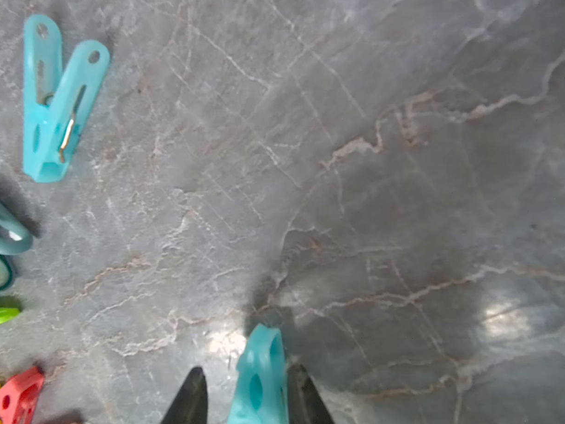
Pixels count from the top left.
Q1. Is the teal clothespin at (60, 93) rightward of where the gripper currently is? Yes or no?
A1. No

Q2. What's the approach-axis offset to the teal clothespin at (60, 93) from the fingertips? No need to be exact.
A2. 5cm

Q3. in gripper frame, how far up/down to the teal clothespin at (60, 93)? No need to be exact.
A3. Up 7cm

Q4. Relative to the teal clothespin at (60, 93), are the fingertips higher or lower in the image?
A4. Lower

